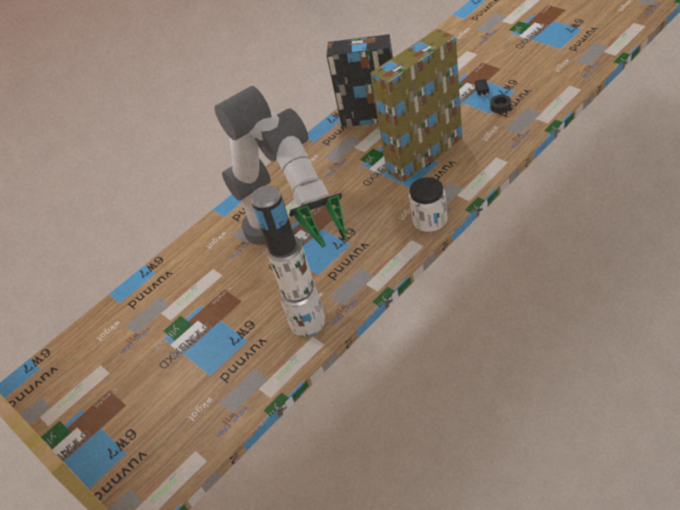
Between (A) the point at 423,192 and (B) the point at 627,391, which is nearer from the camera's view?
(A) the point at 423,192

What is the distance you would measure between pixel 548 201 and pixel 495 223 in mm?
199

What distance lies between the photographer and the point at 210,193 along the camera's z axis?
9.348ft

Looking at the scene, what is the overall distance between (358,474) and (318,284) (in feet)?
2.107

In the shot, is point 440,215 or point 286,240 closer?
point 286,240

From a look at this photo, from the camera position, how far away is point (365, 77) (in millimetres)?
1852

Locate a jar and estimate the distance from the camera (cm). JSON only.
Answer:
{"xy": [427, 204], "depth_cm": 161.2}

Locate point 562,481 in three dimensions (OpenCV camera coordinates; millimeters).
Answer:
(552, 563, 1899)

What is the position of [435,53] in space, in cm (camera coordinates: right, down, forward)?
(20.5, -43.2, 163.5)

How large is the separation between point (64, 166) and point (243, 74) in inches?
33.55

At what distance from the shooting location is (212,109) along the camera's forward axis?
3.205 meters

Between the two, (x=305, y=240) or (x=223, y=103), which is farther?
(x=305, y=240)

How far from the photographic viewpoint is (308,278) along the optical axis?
1445mm

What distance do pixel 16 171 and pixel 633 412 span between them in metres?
2.512

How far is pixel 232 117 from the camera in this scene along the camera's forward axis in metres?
1.365

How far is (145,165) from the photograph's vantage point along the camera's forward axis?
302.8cm

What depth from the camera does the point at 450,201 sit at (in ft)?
5.668

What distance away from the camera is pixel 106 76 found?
3519mm

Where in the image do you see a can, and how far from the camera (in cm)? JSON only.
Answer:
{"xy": [292, 273], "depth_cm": 140.4}
